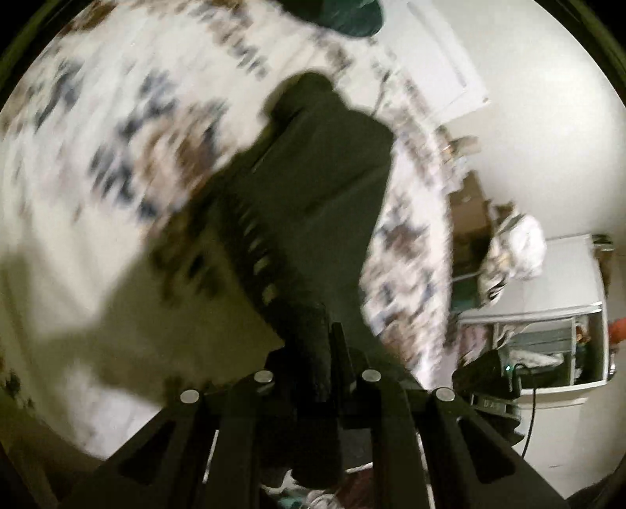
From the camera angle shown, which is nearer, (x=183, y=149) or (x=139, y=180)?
(x=139, y=180)

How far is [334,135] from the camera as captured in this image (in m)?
0.35

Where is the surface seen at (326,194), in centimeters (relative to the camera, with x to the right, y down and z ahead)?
(1.8, -8.4, 32.6)

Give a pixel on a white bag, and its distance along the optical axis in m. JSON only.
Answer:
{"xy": [516, 246], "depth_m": 1.347}

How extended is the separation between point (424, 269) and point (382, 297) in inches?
9.06

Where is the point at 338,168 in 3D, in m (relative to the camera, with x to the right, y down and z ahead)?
(0.039, -0.131, 0.350)

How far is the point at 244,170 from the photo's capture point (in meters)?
0.25

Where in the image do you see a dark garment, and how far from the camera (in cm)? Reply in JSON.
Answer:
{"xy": [320, 188], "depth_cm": 32.2}

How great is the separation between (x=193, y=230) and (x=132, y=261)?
0.224 feet

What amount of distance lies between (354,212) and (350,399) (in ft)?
1.03

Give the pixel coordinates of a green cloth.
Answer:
(344, 14)

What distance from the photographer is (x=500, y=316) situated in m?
1.90

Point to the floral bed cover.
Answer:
(96, 156)

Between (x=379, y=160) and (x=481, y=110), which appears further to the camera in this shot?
(x=481, y=110)

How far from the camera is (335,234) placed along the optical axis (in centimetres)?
32.8

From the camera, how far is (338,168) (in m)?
0.35

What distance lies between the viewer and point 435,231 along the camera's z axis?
0.70 meters

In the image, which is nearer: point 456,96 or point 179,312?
point 179,312

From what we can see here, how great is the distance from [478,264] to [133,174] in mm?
2124

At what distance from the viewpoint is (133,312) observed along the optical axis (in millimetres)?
162

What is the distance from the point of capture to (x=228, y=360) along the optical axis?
0.21 metres
